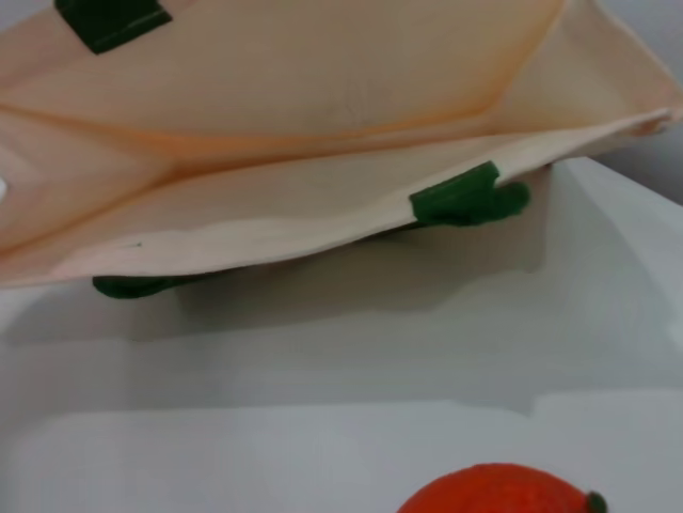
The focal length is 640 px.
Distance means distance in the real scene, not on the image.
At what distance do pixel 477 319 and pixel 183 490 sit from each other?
140 mm

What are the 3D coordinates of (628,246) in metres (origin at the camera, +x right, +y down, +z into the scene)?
(0.133, -0.006, 0.311)

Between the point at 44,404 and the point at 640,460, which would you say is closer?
the point at 640,460

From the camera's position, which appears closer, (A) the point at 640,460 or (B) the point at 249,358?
(A) the point at 640,460

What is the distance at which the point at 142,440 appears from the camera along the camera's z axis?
260mm

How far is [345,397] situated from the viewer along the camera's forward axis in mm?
263

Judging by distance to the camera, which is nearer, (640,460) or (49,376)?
(640,460)

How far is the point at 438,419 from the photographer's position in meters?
0.248

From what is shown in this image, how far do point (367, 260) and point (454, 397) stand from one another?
0.321 feet

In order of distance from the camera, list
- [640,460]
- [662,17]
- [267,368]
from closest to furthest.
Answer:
[640,460], [267,368], [662,17]

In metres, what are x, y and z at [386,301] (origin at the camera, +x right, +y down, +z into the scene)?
(0.018, 0.021, 0.304)

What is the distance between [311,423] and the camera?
0.836ft

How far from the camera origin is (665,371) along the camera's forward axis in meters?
0.251

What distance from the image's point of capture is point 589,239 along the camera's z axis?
31.9 cm

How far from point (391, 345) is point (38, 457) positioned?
15.0 cm

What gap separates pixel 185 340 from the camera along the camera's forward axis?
0.303 metres

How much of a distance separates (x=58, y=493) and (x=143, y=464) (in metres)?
0.032

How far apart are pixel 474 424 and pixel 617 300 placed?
0.092m

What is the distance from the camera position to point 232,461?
9.71 inches

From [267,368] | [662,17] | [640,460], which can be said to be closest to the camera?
[640,460]

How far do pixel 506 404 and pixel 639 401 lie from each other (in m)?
0.048

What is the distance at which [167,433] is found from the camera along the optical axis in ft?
0.858

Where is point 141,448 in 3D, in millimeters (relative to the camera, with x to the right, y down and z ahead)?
(-82, 75, 257)
